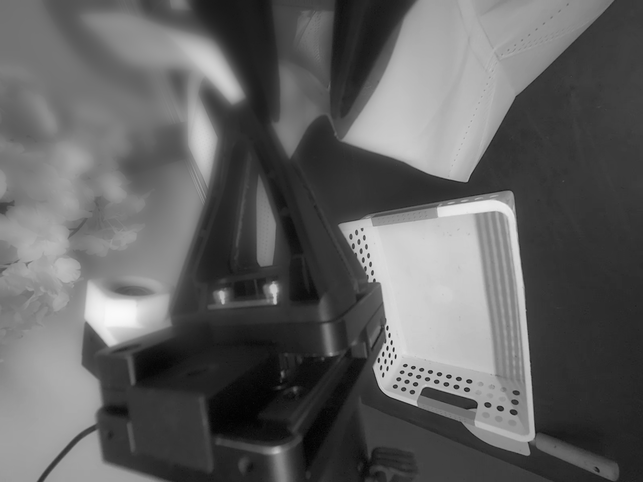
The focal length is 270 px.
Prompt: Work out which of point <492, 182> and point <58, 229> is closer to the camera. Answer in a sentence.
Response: It's point <58, 229>.

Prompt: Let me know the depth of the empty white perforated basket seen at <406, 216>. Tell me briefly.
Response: About 12.9 in from the camera.

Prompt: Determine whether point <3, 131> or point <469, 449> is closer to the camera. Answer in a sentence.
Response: Pretty sure it's point <3, 131>.

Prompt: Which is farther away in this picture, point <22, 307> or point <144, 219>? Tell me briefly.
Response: point <144, 219>

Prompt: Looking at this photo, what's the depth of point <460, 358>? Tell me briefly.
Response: 18.0 in or so.

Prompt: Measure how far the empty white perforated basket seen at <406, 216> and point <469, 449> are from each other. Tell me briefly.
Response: Approximately 19.0 in.

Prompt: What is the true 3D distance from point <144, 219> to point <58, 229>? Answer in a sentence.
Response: I'd say 10.7 in.

